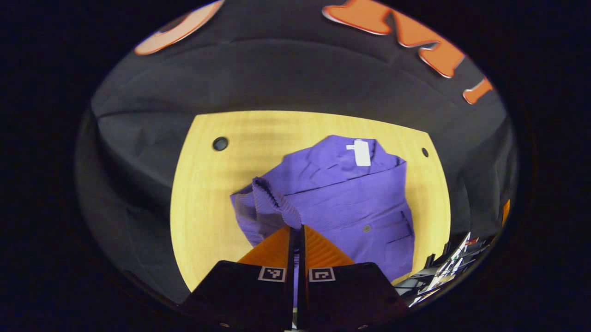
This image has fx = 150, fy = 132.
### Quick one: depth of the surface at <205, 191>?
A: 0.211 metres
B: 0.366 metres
B: 0.366 metres

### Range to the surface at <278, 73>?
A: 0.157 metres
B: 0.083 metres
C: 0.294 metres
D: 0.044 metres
C: 0.294 metres

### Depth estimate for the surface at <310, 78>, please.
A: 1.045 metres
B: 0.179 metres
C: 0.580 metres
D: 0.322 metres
D: 0.322 metres

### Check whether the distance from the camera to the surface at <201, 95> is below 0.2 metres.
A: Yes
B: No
B: No

